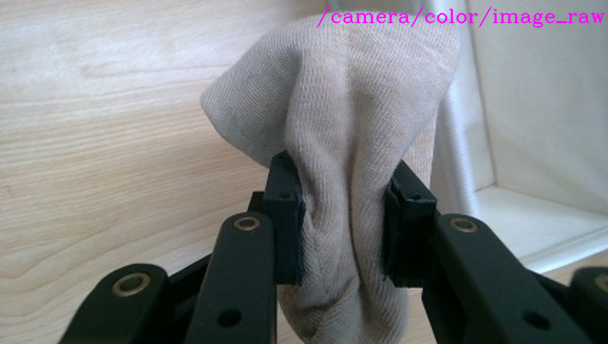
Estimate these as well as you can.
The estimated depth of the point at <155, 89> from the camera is 18.9 cm.
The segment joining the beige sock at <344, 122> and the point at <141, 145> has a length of 15.2 cm.
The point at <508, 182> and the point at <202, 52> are 23.9 cm apart.
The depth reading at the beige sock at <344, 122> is 8.8 cm.
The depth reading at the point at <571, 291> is 6.0 cm.
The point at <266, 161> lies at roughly 11.9 cm from the camera.
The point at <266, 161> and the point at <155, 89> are 11.3 cm apart.
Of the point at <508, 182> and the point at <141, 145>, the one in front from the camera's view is the point at <141, 145>.
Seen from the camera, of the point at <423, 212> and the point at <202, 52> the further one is the point at <202, 52>.
